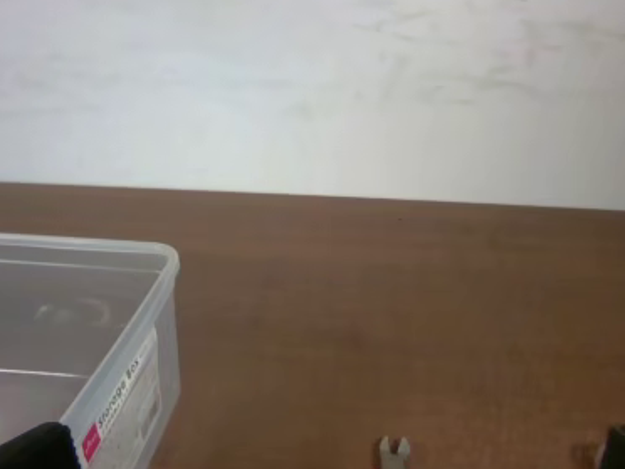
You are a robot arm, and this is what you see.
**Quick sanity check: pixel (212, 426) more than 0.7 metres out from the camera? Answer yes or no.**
No

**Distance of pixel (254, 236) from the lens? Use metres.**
0.534 metres

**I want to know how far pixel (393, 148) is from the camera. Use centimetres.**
60.1 centimetres

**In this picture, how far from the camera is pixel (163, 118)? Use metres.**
0.625 metres

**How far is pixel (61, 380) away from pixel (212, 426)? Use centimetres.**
11.0 centimetres

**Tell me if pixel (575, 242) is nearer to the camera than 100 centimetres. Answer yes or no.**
Yes

